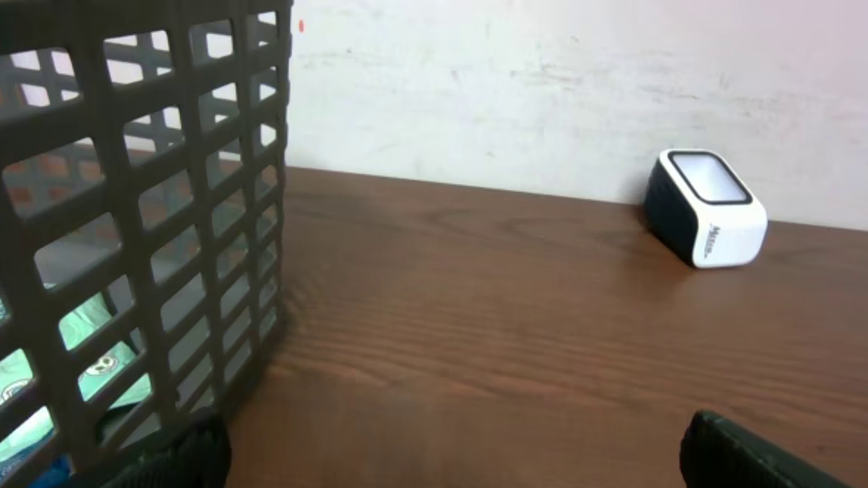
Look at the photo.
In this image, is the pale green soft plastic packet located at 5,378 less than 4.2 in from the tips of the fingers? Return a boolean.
false
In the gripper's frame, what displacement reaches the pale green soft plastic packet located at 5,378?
left: 8.4 in, down: 3.0 in, forward: 4.2 in
